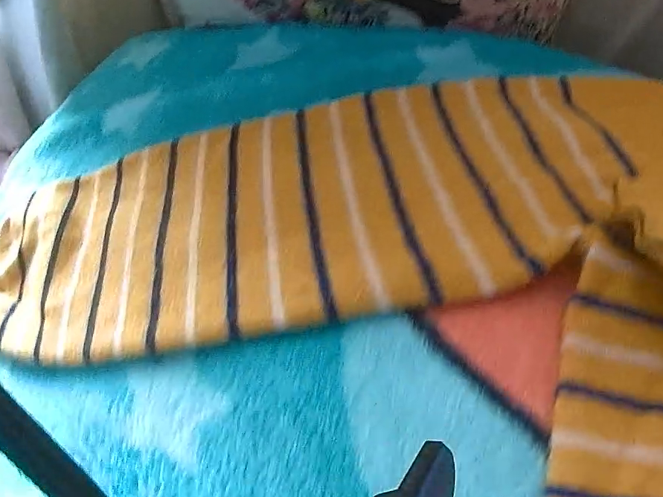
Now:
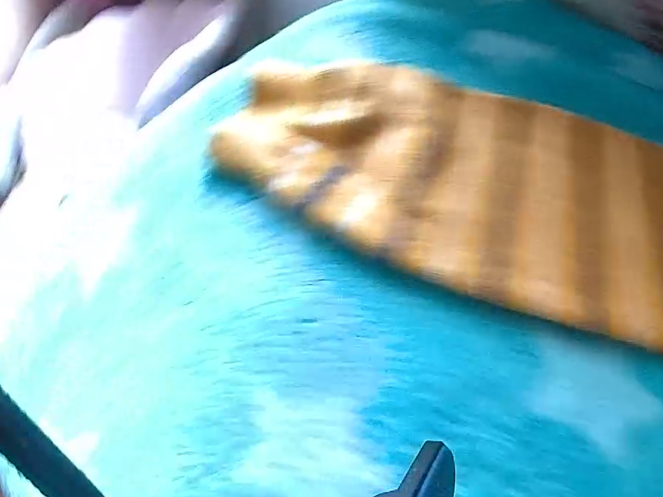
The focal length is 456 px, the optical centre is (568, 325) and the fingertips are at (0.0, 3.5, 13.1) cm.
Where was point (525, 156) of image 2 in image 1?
[119, 212]
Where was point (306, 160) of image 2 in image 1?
out of view
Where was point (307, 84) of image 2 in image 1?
out of view
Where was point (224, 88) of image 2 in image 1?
out of view
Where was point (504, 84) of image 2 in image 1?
[126, 147]
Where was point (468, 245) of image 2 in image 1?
[75, 321]
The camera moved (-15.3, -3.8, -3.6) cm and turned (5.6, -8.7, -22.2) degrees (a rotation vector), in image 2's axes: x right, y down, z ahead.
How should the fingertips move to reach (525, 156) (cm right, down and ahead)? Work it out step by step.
Same point in image 1: (119, 212)
Lens distortion: too large to triangulate
Depth ≈ 22.1 cm
Right of the camera ≈ -2.2 cm
Down from the camera ≈ -8.6 cm
From the fingertips = (right, down, depth) - fingertips = (-2.2, -8.6, 22.1) - (0.0, 3.5, 13.1) = (-2.2, -12.1, 9.0) cm
Between the fingers? no
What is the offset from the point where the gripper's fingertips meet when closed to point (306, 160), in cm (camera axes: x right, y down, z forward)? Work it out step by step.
Same point in image 1: out of view, so can't triangulate
Depth ≈ 17.7 cm
Right of the camera ≈ -12.2 cm
Down from the camera ≈ -7.7 cm
From the fingertips = (right, down, depth) - fingertips = (-12.2, -7.7, 17.7) - (0.0, 3.5, 13.1) = (-12.2, -11.2, 4.6) cm
Between the fingers? no
